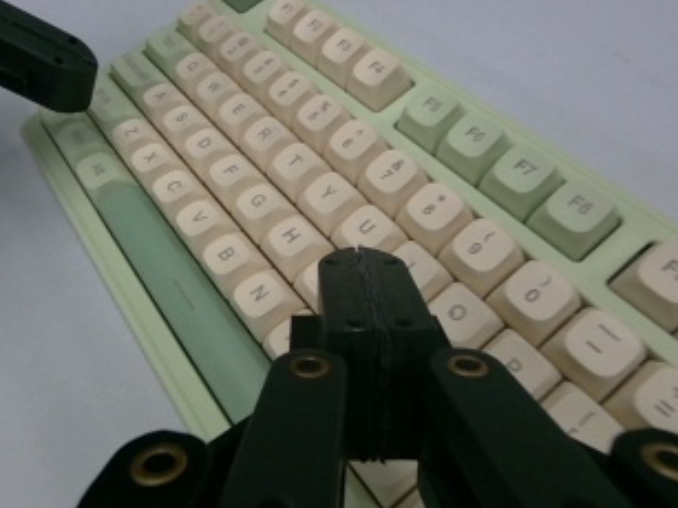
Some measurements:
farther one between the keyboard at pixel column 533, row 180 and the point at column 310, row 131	The point at column 310, row 131
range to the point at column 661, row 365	11.7 centimetres
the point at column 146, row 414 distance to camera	15.7 centimetres
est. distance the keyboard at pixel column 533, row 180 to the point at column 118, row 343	15.1 centimetres
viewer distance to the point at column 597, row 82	21.2 centimetres
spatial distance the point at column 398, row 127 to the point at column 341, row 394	12.8 centimetres
